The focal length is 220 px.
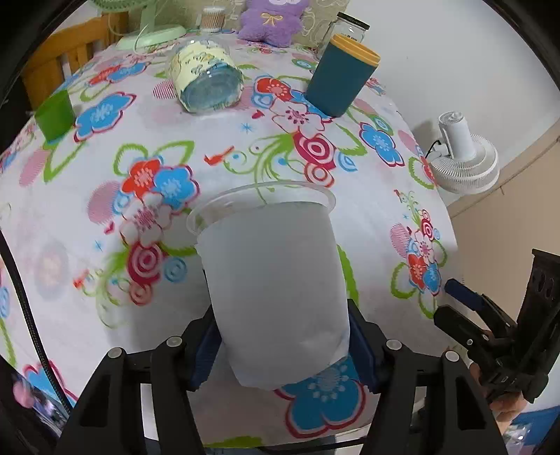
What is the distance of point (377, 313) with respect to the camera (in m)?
0.159

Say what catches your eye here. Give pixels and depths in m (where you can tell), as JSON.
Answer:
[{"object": "yellow label", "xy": [200, 58]}, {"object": "frosted translucent plastic cup", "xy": [273, 280], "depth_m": 0.073}, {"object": "flowered tablecloth", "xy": [175, 147], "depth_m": 0.159}, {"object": "small green cup", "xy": [54, 114]}]

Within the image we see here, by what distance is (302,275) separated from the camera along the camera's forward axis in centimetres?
7.4

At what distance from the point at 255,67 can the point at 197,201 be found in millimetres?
268

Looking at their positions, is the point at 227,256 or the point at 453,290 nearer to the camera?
the point at 227,256

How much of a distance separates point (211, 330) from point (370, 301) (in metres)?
0.130

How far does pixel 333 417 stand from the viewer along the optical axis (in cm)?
11.7

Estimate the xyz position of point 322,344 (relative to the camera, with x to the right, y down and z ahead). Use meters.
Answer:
(0.015, 0.037, 0.072)

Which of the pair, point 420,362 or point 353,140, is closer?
point 420,362

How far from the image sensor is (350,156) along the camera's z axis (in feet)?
0.723

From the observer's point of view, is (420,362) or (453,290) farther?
(453,290)

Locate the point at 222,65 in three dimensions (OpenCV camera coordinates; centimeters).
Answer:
(-5.3, -15.7, 13.5)

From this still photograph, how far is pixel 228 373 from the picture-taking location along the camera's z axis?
0.371 feet

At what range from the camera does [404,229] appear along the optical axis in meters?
0.206

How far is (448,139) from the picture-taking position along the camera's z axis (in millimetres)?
464

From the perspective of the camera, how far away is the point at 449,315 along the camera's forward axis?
11.9cm

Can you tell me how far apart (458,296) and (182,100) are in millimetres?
362

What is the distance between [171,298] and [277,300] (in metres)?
0.084
